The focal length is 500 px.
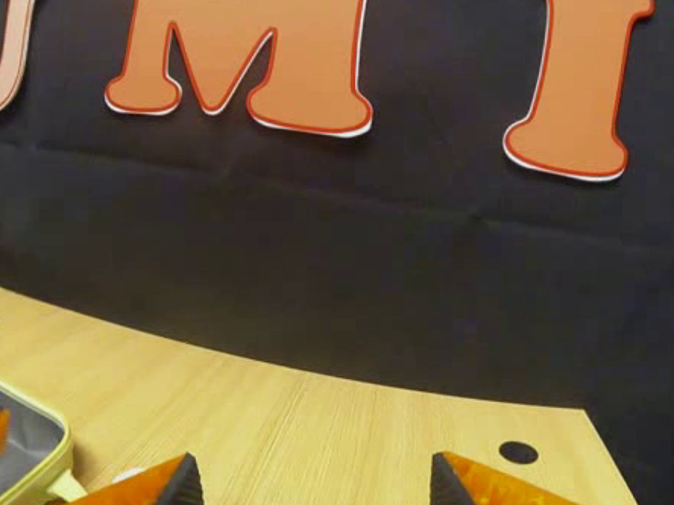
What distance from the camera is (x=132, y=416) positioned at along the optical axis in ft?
1.699

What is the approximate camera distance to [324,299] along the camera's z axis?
62.8cm

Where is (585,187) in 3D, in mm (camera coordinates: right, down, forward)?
(291, -85, 515)

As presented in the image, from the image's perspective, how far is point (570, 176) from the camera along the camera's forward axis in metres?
0.513

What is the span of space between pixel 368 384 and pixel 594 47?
0.585m

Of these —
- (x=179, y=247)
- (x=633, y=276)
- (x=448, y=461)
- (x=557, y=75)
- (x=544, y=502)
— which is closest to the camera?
(x=544, y=502)

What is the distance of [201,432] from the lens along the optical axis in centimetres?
51.9

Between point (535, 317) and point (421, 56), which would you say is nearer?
point (421, 56)

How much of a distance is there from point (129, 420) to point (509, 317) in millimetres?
489

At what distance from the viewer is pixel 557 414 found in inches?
25.06

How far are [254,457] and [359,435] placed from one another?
0.135 metres

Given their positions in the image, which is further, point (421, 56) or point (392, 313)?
point (392, 313)

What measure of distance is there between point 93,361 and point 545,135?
26.50 inches

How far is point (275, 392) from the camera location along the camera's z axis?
24.82 inches

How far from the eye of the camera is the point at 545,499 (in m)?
0.109

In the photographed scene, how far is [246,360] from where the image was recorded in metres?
0.694

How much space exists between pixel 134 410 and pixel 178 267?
23.0 centimetres

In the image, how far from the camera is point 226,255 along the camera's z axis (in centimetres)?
62.9

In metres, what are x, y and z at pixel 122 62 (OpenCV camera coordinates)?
(-0.283, -0.287, 0.559)

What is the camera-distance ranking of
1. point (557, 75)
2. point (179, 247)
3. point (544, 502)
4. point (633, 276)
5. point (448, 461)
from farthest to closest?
1. point (179, 247)
2. point (633, 276)
3. point (557, 75)
4. point (448, 461)
5. point (544, 502)

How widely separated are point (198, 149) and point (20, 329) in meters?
0.437

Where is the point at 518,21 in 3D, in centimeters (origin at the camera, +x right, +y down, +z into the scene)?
(20.9, -29.5, 47.0)
